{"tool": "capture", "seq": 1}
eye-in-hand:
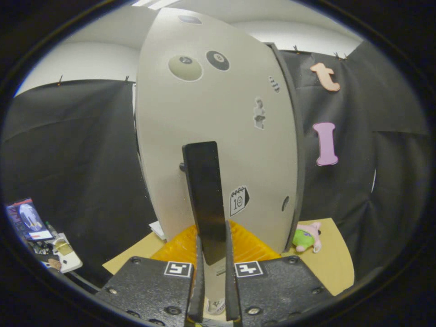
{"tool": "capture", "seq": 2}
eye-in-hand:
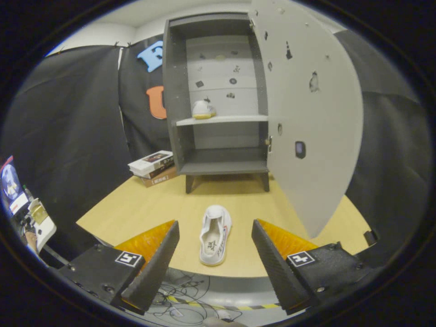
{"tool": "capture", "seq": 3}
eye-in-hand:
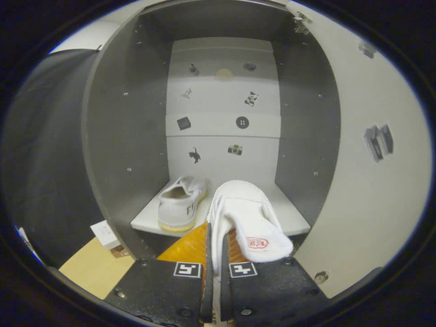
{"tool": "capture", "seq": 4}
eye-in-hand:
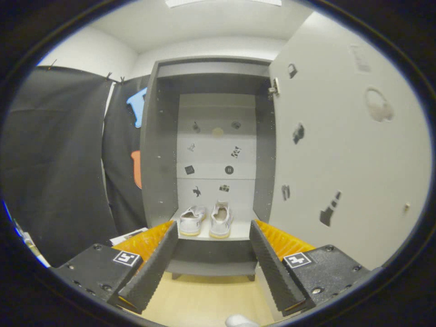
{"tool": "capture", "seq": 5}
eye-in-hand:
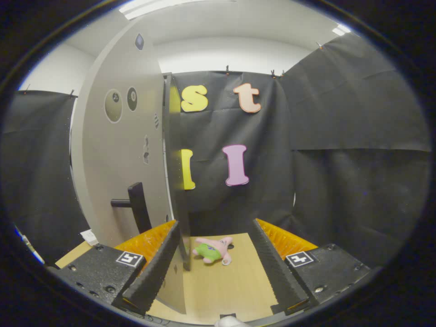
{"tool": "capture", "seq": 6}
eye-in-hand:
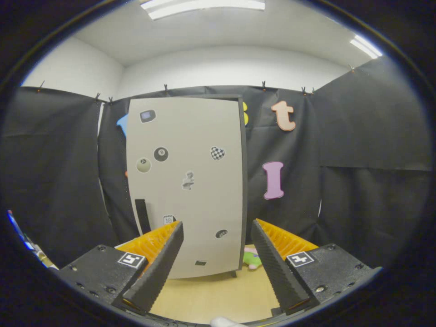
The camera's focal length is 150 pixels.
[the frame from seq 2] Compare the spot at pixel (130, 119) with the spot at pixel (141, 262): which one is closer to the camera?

spot at pixel (141, 262)

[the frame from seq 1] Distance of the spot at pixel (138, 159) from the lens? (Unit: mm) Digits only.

1036

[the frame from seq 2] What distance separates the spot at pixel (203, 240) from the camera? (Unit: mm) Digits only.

346

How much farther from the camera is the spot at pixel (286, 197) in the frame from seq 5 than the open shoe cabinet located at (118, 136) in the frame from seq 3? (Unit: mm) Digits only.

725

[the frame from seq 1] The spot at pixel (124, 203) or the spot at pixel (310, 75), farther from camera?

spot at pixel (124, 203)

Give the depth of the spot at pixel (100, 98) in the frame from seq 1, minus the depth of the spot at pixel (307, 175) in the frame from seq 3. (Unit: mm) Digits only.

488

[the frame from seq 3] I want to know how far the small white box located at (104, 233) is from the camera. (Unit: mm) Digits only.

354

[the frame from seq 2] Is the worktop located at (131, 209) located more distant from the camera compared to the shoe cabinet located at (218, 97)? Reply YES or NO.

NO

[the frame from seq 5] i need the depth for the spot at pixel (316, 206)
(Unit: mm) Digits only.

697

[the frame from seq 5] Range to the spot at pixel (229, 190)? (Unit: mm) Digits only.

985

